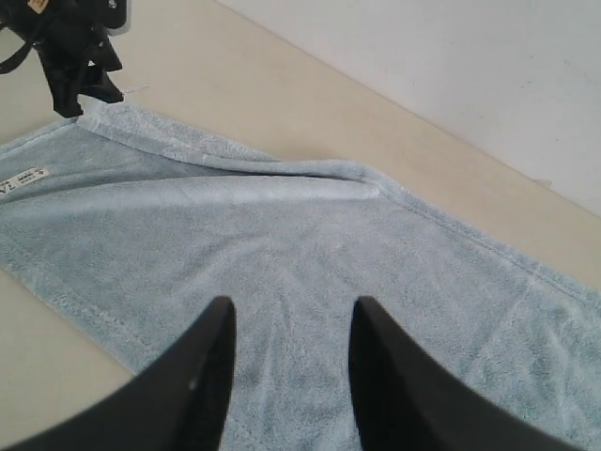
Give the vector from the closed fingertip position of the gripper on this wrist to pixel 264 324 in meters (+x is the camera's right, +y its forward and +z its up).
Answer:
(-0.031, 0.310, -0.079)

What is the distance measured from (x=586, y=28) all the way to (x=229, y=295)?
0.456 metres

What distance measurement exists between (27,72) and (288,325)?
1.750 ft

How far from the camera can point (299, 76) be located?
2.492 feet

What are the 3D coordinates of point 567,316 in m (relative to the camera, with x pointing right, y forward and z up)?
(0.265, 0.462, -0.110)

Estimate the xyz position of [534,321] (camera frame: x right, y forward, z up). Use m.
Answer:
(0.229, 0.454, -0.113)

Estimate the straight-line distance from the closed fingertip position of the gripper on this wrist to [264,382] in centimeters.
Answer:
29.8

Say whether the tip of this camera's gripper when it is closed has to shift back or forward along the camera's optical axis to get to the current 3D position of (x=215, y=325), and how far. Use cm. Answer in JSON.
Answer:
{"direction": "back", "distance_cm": 2.3}

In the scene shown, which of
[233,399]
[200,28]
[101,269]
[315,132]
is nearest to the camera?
[233,399]

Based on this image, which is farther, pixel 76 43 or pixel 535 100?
pixel 535 100

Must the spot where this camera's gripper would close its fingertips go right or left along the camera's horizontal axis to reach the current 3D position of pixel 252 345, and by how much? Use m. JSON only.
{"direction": "left", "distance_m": 0.041}

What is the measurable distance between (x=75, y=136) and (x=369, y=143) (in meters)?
0.381

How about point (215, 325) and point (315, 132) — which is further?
point (315, 132)

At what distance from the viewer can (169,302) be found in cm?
43.1

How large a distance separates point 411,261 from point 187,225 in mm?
245

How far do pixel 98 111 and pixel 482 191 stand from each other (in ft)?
1.659

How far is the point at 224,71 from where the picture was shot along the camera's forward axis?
29.29 inches

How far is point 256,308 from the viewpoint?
0.441m

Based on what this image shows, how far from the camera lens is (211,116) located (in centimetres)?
65.0

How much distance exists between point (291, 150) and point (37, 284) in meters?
0.330

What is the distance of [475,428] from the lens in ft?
0.213

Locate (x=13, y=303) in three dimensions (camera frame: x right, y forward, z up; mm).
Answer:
(-254, 417, -87)

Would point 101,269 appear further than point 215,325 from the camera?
Yes

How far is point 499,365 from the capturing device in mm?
417

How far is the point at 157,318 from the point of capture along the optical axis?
0.418 m

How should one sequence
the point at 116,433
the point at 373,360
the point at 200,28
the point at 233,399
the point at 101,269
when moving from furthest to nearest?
the point at 200,28 > the point at 101,269 > the point at 233,399 > the point at 373,360 > the point at 116,433

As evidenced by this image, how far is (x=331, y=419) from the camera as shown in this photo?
14.75 inches
